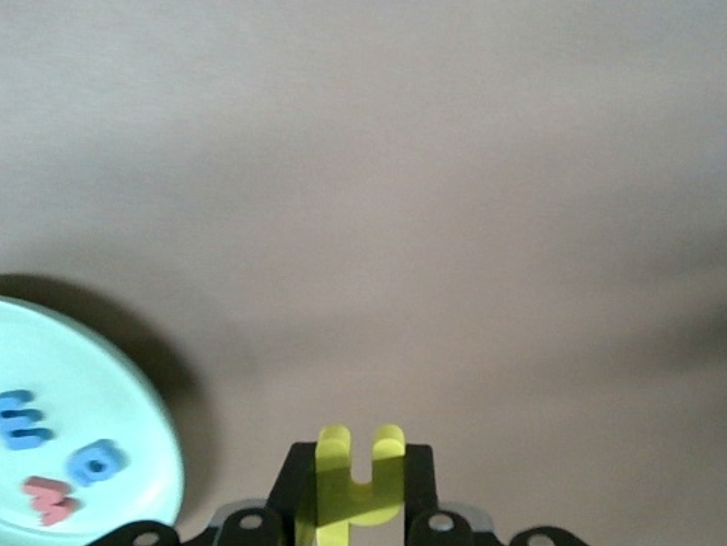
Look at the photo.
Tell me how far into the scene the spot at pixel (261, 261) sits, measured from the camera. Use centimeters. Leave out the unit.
30.6

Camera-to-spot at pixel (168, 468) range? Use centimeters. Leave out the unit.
35.0

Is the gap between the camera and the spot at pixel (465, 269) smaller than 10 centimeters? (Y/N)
N.

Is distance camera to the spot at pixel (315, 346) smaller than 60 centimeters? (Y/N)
Y.

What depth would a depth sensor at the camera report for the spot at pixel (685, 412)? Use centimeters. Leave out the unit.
31.1

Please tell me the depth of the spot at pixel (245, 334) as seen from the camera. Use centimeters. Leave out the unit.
32.4

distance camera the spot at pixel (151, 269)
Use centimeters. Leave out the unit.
31.5

